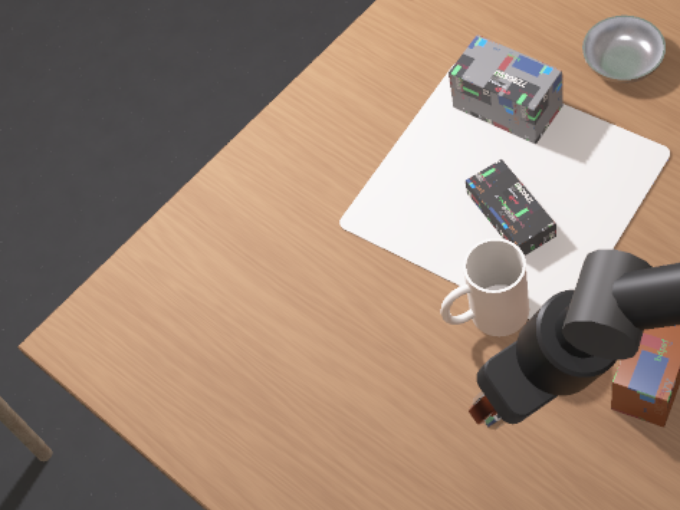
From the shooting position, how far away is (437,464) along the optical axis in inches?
54.59

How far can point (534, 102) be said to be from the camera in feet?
4.970

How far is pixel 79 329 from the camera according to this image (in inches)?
60.95

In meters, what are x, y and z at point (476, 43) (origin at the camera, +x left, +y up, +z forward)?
(-0.169, 0.263, 1.574)

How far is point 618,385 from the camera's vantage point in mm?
1323

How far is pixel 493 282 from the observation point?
57.91 inches

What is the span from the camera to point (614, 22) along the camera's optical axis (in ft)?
5.326

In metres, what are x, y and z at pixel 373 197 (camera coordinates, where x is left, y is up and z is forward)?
(-0.041, 0.071, 1.571)

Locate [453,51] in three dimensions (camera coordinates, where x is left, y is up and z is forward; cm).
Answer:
(-14.9, 26.9, 167.1)

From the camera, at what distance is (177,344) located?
1516 millimetres

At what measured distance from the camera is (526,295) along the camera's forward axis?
55.59 inches

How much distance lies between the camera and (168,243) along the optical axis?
5.216ft
